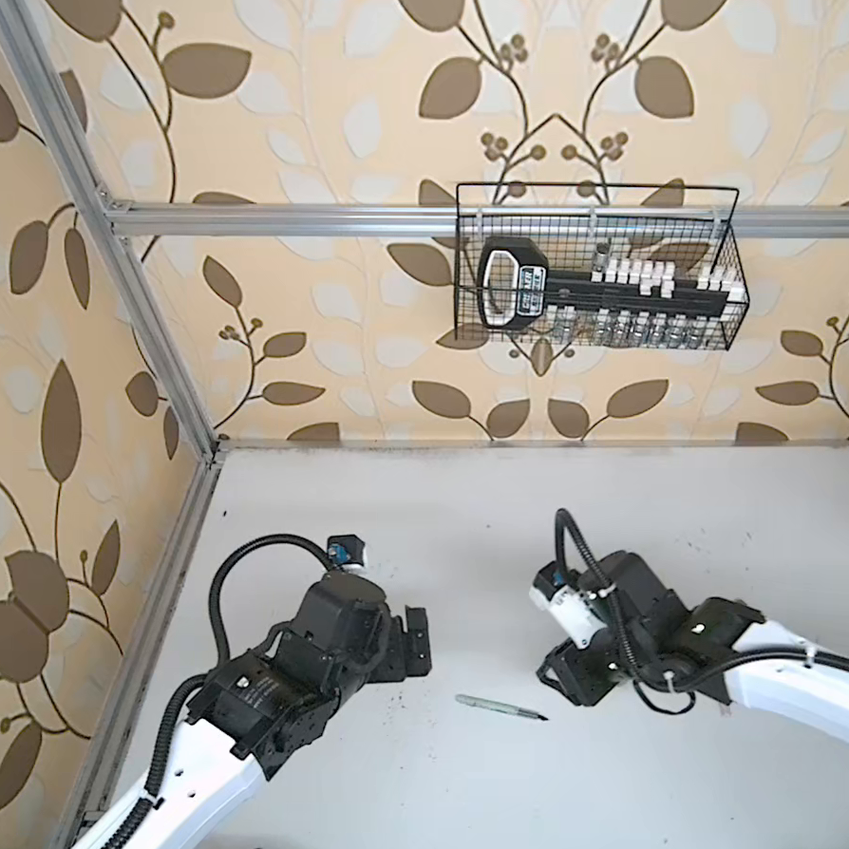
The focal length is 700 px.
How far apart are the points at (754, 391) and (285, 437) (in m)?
0.823
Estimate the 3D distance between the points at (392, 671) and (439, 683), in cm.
27.5
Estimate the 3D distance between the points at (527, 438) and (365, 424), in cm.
28.9
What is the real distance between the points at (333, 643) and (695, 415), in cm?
86.1
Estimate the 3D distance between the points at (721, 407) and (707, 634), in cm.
70.4
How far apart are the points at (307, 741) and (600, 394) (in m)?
0.808
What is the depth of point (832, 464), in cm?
120.4
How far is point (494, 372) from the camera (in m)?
1.146
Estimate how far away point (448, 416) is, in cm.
121.8
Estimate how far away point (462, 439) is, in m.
1.253
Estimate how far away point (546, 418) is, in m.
1.223
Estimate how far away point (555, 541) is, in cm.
70.1
